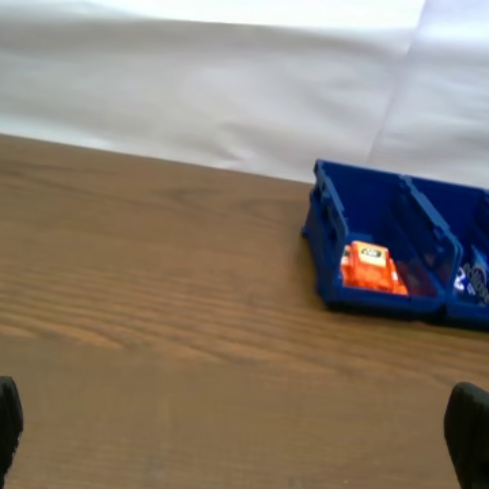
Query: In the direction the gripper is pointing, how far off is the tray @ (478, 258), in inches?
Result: I'd say 12.8 inches.
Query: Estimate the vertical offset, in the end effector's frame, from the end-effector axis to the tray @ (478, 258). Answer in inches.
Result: It's 5.1 inches down.
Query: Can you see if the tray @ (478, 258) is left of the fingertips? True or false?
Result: False.
